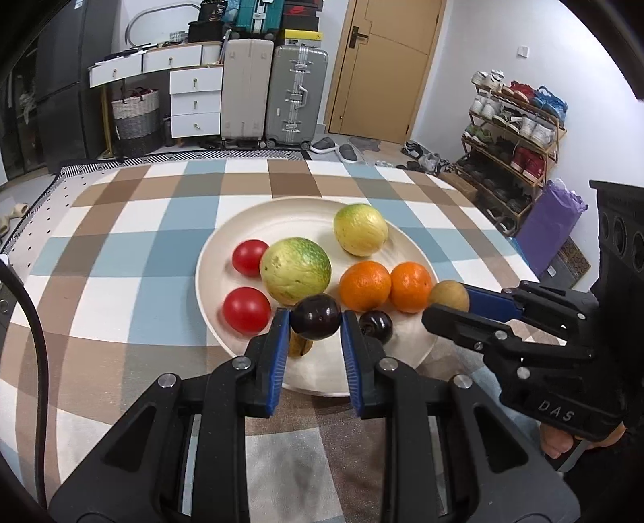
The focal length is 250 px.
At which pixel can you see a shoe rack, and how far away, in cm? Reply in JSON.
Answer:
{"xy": [511, 133], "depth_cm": 108.4}

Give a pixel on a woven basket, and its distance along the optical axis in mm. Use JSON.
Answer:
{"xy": [136, 120], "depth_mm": 1261}

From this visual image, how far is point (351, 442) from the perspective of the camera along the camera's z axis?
0.434ft

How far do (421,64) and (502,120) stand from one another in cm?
129.0

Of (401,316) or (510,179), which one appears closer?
(401,316)

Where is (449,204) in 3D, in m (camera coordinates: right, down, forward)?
(0.263, -0.095, 0.427)

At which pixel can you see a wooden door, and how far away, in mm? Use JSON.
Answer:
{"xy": [386, 64], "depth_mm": 1807}

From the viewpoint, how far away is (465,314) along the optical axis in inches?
4.92

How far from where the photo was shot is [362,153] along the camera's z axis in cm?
198.2

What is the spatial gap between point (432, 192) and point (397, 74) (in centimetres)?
226.8

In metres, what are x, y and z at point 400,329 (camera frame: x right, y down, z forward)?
(0.076, 0.068, 0.203)

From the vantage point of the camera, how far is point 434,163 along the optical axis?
1.887m

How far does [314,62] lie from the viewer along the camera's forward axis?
129.2 cm

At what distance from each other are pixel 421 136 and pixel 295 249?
2.762 metres

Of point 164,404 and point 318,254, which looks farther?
point 318,254

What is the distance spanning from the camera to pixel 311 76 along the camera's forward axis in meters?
1.366

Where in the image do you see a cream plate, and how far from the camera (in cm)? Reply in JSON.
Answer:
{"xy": [250, 225], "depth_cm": 25.1}

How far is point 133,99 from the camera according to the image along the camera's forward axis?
3.708ft

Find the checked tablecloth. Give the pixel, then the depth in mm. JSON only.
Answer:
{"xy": [133, 250], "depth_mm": 218}

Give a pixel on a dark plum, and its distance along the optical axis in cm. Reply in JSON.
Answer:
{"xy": [375, 325], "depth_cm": 17.8}

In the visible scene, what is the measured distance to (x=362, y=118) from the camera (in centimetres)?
221.3

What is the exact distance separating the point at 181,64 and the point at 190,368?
6.054 ft

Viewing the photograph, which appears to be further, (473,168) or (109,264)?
(473,168)
